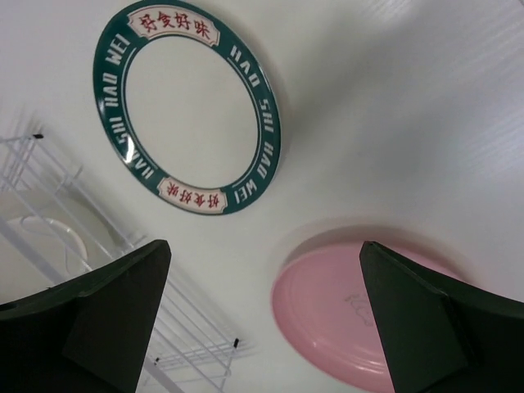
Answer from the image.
**Question:** To reach the pink plate seen at (x=322, y=314), does the dish rack seen at (x=191, y=351) need to go left or right, judging by the image?
**Answer:** right

**Question:** Moving the pink plate seen at (x=322, y=314) so it sits at the dish rack seen at (x=191, y=351): farther from the camera, or closer to the camera?
**Answer:** farther

